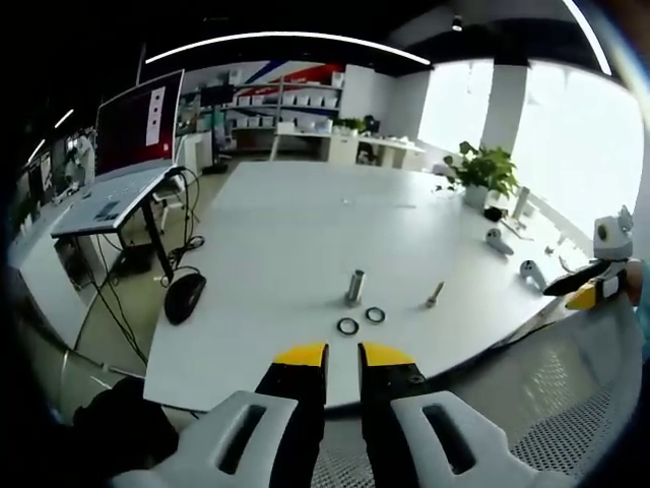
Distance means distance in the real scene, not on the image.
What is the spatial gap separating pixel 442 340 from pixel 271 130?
198.83 inches

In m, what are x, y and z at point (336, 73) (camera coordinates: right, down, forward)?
(0.003, -3.935, 3.717)

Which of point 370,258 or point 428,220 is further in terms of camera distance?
point 428,220

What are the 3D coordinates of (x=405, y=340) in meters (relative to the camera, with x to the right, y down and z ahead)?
(0.112, 0.150, 0.315)

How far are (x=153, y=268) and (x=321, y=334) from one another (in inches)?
72.46

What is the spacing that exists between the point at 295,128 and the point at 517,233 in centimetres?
279.0

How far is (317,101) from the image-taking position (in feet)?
13.285

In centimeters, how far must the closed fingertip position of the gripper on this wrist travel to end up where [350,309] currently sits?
24.2

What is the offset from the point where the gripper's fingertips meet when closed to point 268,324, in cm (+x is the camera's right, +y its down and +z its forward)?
(-10.4, 7.0, 18.6)

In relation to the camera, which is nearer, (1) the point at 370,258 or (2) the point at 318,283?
(2) the point at 318,283

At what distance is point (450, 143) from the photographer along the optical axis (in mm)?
2810

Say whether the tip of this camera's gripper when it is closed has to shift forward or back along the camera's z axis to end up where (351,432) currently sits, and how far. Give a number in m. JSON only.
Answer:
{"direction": "forward", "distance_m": 0.064}

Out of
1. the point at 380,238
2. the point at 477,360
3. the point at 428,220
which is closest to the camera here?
the point at 477,360

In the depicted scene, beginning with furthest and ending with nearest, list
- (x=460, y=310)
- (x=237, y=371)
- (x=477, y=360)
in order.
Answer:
1. (x=460, y=310)
2. (x=477, y=360)
3. (x=237, y=371)

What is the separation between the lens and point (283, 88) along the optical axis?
3764mm

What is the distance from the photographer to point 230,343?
270mm

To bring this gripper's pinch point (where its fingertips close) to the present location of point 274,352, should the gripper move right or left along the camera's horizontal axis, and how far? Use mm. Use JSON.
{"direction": "left", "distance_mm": 86}

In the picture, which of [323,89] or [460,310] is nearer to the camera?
[460,310]

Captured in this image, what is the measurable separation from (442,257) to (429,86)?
4.183m

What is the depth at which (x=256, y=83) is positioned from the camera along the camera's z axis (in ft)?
11.639

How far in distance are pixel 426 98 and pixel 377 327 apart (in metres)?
4.397

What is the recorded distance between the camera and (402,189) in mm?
942

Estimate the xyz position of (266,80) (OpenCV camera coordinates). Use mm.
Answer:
(-1592, -3790, 3627)

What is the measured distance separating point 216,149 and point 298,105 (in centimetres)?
208.1

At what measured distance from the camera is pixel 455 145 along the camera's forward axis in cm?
271.2

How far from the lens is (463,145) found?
845mm

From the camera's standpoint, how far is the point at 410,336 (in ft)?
1.053
